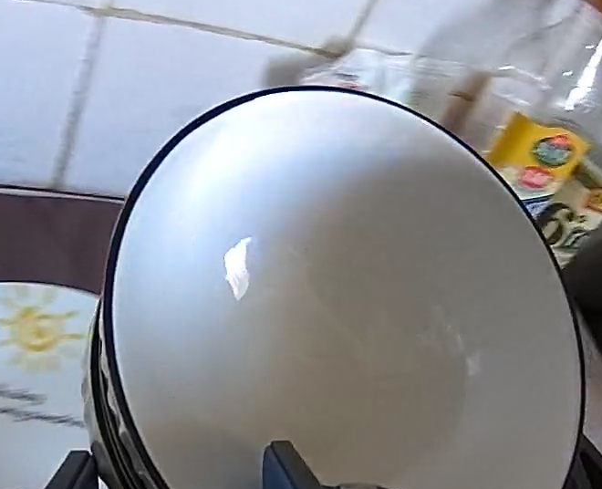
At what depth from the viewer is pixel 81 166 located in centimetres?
41.5

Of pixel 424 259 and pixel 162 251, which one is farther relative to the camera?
pixel 424 259

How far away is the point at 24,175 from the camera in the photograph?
1.329 feet

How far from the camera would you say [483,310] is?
176 mm

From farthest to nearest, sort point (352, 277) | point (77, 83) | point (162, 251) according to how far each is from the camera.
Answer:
point (77, 83) > point (352, 277) > point (162, 251)

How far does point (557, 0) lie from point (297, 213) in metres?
0.34

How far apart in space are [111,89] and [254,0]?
0.10 m

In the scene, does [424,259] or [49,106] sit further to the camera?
[49,106]

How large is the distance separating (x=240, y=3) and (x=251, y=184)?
0.24 m

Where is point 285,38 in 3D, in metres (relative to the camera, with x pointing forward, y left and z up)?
(0.391, 0.007, 0.122)

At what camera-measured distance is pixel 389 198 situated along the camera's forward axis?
6.88 inches

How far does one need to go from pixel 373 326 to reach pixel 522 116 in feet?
0.93

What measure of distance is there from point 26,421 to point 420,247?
0.657 feet

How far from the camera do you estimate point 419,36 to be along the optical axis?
0.42 metres

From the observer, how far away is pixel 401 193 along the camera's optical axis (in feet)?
0.58

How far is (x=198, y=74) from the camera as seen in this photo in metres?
0.39

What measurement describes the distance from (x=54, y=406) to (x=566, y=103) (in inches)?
14.29

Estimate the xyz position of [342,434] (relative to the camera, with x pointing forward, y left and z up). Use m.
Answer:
(0.167, -0.011, -0.047)

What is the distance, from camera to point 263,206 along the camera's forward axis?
163mm

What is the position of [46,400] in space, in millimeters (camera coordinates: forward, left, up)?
(288, 115, -70)

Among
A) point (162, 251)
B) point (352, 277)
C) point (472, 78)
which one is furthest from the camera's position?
point (472, 78)

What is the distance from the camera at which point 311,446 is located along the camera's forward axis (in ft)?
0.53

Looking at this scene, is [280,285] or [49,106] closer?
[280,285]
